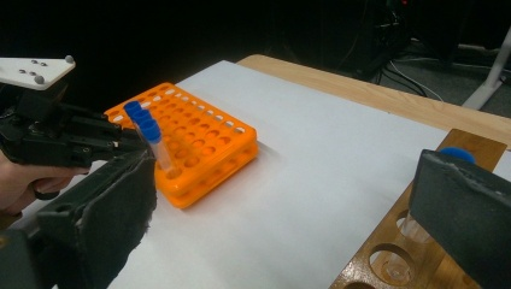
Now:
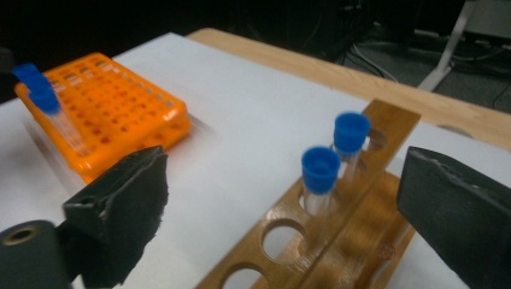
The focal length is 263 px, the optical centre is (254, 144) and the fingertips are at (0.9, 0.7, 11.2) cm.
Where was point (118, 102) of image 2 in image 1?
[194, 129]
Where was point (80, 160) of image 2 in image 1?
[169, 182]
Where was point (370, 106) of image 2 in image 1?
[450, 135]
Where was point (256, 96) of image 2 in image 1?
[315, 121]
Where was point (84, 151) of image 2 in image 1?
[173, 173]
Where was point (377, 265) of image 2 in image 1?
out of view
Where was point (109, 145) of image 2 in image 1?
[191, 168]
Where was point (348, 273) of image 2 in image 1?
out of view
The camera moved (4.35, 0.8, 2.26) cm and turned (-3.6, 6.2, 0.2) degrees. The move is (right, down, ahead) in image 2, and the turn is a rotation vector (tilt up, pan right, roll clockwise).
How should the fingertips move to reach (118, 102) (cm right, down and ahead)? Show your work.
Match in image 1: (194, 129)
Lens distortion: small
Without the rotation = (194, 129) rotated by (3.6, -6.2, -0.2) degrees = (163, 112)
Shift in x = 163 − 118 = 45 px
Pixels from centre = 163 − 254 = -91 px
Depth = (focal length × move right − pixels from centre × move ahead) ÷ shift = (263 × 4.35 − (-91) × 2.26) ÷ 45 = (1144.05 − (-205.66)) ÷ 45 = 1349.71 ÷ 45 = 30.0 cm
Right of the camera ≈ -15.7 cm
Down from the camera ≈ -4.7 cm
From the fingertips = (right, down, depth) − fingertips = (-15.7, -4.7, 30.0) − (0.9, 0.7, 11.2) = (-16.6, -5.4, 18.8) cm
Would closing now pinch that exact spot? no
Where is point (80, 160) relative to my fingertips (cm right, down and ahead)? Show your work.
Match in image 1: (169, 182)
Lens distortion: small
Without the rotation = (169, 182) rotated by (3.6, -6.2, -0.2) degrees = (137, 167)
Shift in x = 137 − 80 = 57 px
Pixels from centre = 137 − 254 = -117 px
Depth = (focal length × move right − pixels from centre × move ahead) ÷ shift = (263 × 4.35 − (-117) × 2.26) ÷ 57 = (1144.05 − (-264.42)) ÷ 57 = 1408.47 ÷ 57 = 24.7 cm
Right of the camera ≈ -16.6 cm
Down from the camera ≈ 1.6 cm
From the fingertips = (right, down, depth) − fingertips = (-16.6, 1.6, 24.7) − (0.9, 0.7, 11.2) = (-17.5, 0.9, 13.5) cm
Would closing now pinch that exact spot? no
